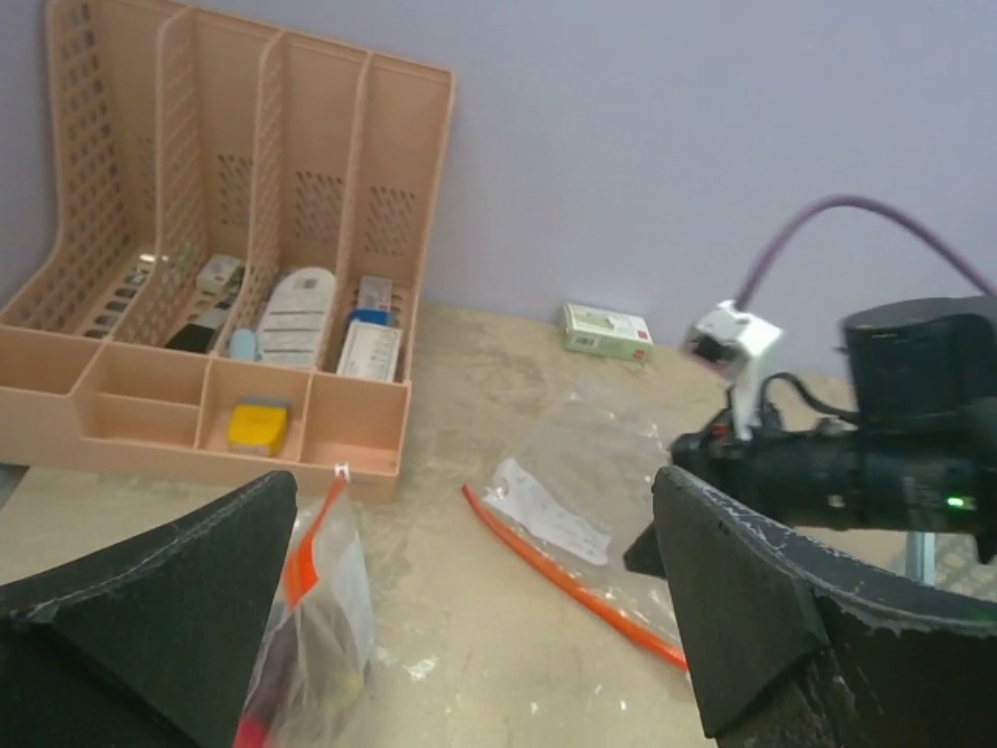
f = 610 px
(1) Check whether the label at x=517, y=494 sits less than 90 centimetres away from the jaw tips. Return JSON.
Solution: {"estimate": true}
(2) Along the approach axis only, how far from the fingertips to the orange strip at x=631, y=630? (in centimeters) Return JSON.
Solution: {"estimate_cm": 10.0}
(3) Where does the orange strip at x=631, y=630 sit laterally compared with the fingertips? (in centimeters) Return JSON. Use signs: + is right.
Solution: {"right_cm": 11.2}
